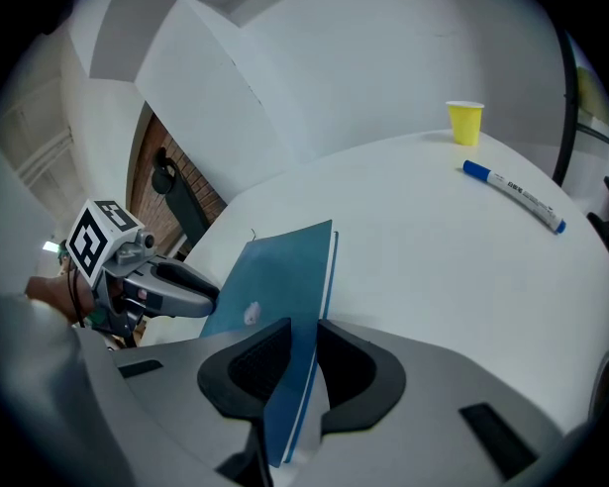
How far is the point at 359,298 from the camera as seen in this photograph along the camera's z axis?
0.112 meters

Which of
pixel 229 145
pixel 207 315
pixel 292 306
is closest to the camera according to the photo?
pixel 292 306

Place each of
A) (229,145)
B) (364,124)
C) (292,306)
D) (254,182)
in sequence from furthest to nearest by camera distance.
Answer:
(254,182) → (229,145) → (364,124) → (292,306)

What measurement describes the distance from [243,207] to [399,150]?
0.407 meters

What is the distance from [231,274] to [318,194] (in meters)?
0.189

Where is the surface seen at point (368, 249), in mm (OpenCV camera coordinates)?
(62, 6, 137)

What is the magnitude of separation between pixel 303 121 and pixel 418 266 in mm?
418

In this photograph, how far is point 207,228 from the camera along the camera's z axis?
57.0 cm

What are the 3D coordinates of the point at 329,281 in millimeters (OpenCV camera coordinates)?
(23, 35, 133)

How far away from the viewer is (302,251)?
0.151 meters

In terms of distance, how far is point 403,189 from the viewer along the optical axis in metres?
0.168

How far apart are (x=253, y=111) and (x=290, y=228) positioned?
0.378 metres

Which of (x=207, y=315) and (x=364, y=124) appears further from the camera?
(x=364, y=124)

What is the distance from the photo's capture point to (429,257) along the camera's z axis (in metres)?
0.103

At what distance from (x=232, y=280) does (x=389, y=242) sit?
0.635ft

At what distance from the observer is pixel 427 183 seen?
0.155 meters

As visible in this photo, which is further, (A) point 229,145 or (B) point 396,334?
(A) point 229,145

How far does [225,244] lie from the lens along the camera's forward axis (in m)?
0.291

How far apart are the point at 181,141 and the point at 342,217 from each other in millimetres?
686

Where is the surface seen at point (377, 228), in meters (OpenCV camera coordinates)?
(0.077, -0.016, 0.148)

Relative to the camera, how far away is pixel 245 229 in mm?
294

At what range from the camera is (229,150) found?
1.422ft

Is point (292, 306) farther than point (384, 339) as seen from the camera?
Yes
